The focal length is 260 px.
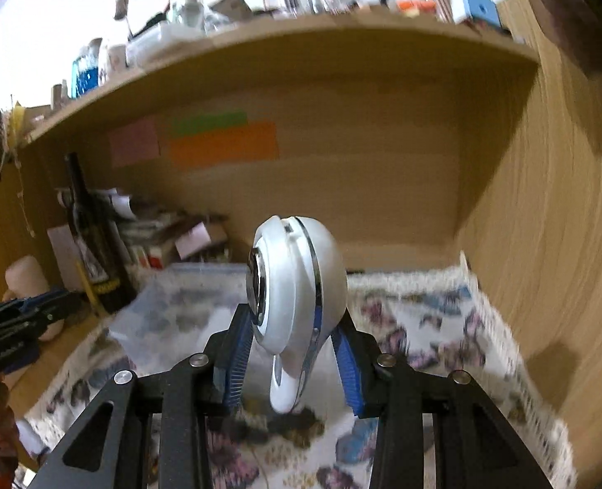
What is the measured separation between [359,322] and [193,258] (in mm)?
294

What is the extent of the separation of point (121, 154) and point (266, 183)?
338 millimetres

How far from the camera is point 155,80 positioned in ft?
0.69

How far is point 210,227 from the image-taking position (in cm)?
42.0

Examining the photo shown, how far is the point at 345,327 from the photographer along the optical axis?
10.4cm

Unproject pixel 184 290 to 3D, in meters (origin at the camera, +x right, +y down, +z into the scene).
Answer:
(-0.196, 0.077, 0.398)

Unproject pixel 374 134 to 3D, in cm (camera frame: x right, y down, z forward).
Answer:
(12.0, -17.8, 37.8)

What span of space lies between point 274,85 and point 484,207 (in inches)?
14.79

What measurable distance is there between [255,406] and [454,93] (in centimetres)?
52.7

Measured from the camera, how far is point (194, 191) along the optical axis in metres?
0.45

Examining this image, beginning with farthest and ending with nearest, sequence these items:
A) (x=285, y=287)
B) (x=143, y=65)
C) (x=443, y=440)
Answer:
(x=143, y=65)
(x=285, y=287)
(x=443, y=440)

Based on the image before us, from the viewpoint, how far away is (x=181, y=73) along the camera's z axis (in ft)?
0.70

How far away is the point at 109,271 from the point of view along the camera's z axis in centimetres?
33.8

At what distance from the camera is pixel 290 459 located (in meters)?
0.16

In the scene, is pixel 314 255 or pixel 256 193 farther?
pixel 256 193

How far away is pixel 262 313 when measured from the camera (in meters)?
0.10

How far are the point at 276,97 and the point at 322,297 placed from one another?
14.93 inches

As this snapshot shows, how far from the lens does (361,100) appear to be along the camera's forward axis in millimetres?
358

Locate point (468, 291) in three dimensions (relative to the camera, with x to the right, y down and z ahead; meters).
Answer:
(0.256, 0.070, 0.326)

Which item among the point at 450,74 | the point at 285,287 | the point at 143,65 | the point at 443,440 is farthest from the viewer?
the point at 450,74

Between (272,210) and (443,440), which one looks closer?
(443,440)

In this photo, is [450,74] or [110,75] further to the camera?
[450,74]

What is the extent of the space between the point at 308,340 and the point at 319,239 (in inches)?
1.70
